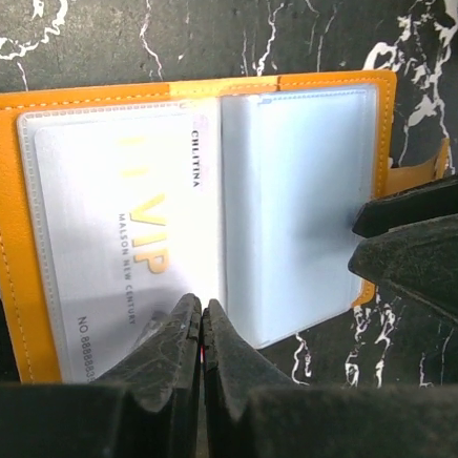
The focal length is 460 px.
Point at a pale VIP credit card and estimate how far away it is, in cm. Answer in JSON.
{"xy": [121, 162], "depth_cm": 13.2}
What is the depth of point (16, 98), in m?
0.118
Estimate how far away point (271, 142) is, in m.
0.152
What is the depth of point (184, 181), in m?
0.145
